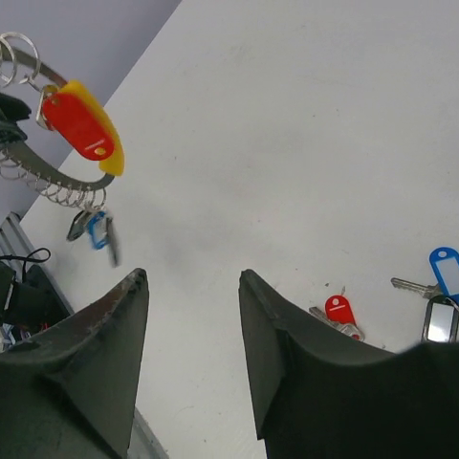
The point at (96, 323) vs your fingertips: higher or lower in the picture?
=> Lower.
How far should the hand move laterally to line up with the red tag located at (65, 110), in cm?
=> 7.0 centimeters to the left.
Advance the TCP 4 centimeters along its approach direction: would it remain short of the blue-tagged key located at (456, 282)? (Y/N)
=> Y.
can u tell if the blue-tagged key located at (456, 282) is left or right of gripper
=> Right.
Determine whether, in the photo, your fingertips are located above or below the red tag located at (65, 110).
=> Below.
